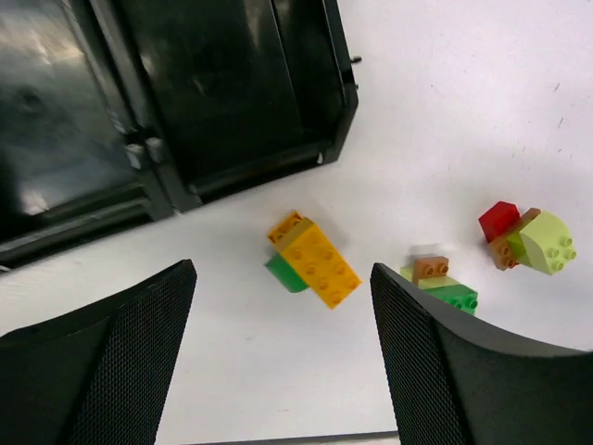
How much further from the camera does pixel (x=541, y=71) appear to be than pixel (x=162, y=131)? Answer in a sentence.
Answer: Depth difference is 155 mm.
Where along the depth axis is pixel (x=341, y=429), counting from the camera? Tell me briefly.
Answer: Approximately 380 mm.
So how far away from us is pixel (x=90, y=47) in this picture? Tell me briefly.
Answer: Approximately 161 mm.
How distant is pixel (x=541, y=71) from pixel (x=372, y=391)? Tell me briefly.
Answer: About 357 mm.
